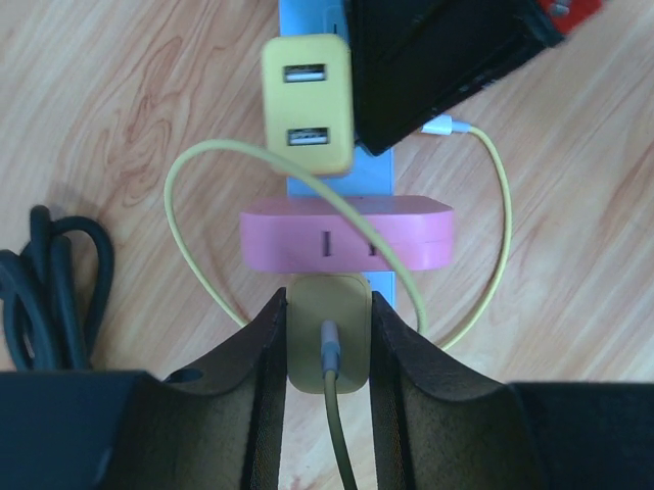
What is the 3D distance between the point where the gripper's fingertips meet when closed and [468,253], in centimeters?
8.3

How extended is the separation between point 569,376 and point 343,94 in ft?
0.611

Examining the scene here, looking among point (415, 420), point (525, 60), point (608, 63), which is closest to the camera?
point (415, 420)

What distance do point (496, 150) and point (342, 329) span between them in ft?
0.389

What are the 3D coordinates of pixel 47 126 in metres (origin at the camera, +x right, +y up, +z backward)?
(-0.135, 0.058, -0.186)

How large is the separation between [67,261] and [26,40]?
0.107 meters

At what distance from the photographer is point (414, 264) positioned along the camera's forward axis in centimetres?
11.0

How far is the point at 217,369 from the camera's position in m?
0.078

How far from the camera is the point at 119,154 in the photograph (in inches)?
7.40

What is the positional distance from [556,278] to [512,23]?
0.146 metres

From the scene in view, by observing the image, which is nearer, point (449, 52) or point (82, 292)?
point (449, 52)

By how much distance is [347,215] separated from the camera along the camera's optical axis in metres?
0.106

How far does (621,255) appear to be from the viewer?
0.194 metres

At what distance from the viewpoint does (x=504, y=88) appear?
182 millimetres

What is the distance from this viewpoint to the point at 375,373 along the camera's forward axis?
0.110m

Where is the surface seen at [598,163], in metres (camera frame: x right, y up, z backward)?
(0.125, 0.040, -0.187)

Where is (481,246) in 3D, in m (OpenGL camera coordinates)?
(0.072, 0.001, -0.194)

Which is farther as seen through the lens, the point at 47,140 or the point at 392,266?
the point at 47,140

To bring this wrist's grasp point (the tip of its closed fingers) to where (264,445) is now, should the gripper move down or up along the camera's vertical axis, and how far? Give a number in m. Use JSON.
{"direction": "down", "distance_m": 0.019}

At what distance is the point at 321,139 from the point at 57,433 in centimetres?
9.7

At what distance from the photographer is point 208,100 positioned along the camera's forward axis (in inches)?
7.24

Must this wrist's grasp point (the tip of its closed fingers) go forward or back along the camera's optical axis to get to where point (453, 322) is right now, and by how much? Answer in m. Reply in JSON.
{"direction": "forward", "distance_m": 0.051}

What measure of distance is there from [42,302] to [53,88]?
101 mm

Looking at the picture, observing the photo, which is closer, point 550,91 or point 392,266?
point 392,266

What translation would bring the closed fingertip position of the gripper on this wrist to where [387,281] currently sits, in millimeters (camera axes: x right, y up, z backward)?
(23, 7, -12)

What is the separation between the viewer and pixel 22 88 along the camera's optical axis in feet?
0.602

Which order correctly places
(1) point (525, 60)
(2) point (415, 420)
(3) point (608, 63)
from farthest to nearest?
1. (3) point (608, 63)
2. (1) point (525, 60)
3. (2) point (415, 420)
